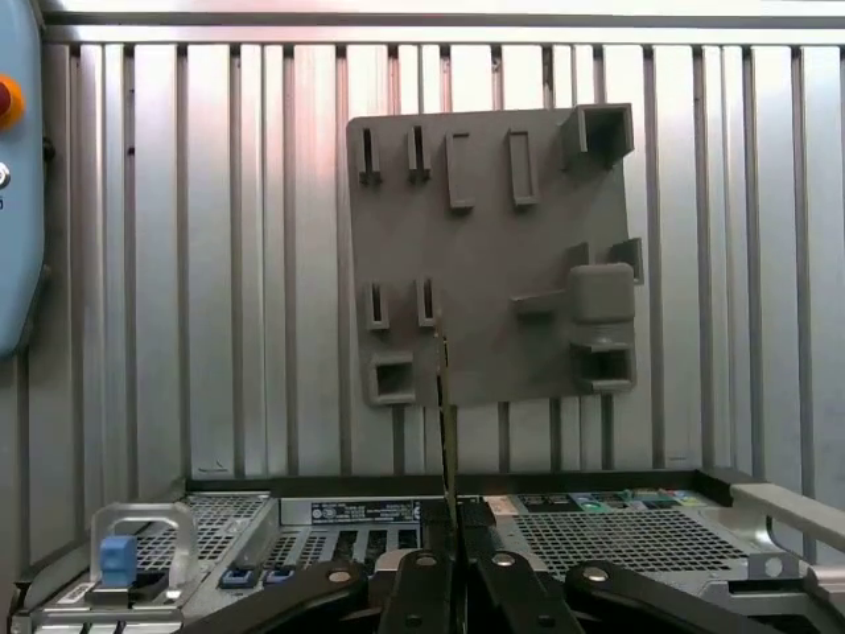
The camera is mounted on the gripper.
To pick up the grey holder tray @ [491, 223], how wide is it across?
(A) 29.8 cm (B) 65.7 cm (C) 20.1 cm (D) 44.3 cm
C
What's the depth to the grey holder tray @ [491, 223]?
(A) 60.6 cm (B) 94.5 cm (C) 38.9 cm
C
